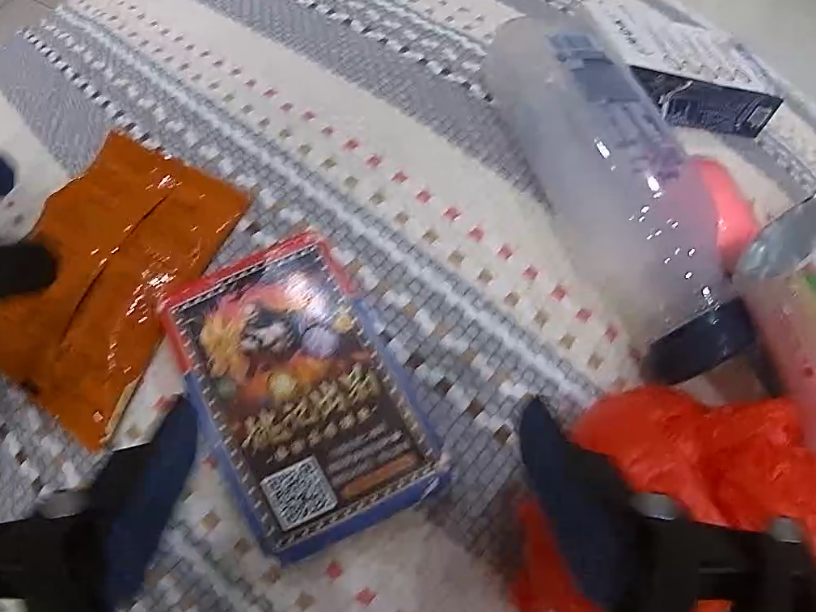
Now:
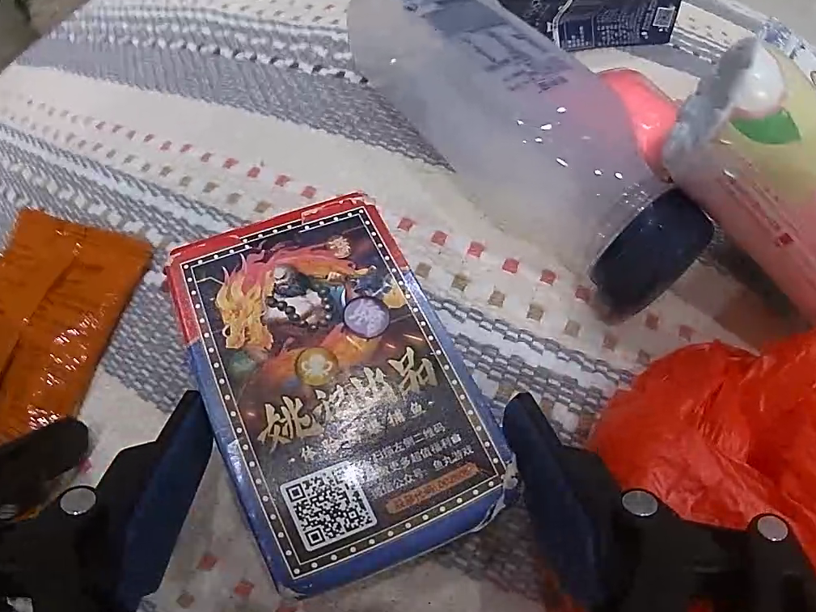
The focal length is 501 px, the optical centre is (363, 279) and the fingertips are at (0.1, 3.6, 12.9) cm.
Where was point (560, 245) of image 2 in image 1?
[625, 306]
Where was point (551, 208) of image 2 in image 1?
[627, 274]
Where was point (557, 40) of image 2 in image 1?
[664, 113]
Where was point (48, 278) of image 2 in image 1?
[140, 209]
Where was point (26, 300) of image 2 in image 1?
[114, 226]
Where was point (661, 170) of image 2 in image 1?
[728, 276]
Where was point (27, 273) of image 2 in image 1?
[116, 198]
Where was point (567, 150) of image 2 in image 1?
[660, 234]
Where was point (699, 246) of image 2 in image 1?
[739, 349]
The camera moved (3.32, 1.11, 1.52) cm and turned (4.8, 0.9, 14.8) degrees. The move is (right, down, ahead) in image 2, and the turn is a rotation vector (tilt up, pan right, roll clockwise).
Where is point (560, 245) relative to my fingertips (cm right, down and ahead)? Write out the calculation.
Match in image 1: (625, 306)
Lens distortion: too large to triangulate
Depth ≈ 15.3 cm
Right of the camera ≈ 6.4 cm
Down from the camera ≈ -1.1 cm
Offset = (right, down, depth) - fingertips = (6.4, -1.1, 15.3) - (0.1, 3.6, 12.9) = (6.3, -4.7, 2.4) cm
Between the fingers? no
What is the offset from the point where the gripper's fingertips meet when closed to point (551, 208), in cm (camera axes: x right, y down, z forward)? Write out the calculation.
Match in image 1: (627, 274)
Lens distortion: too large to triangulate
Depth ≈ 14.5 cm
Right of the camera ≈ 5.8 cm
Down from the camera ≈ -2.2 cm
Offset = (right, down, depth) - fingertips = (5.8, -2.2, 14.5) - (0.1, 3.6, 12.9) = (5.7, -5.8, 1.6) cm
Between the fingers? no
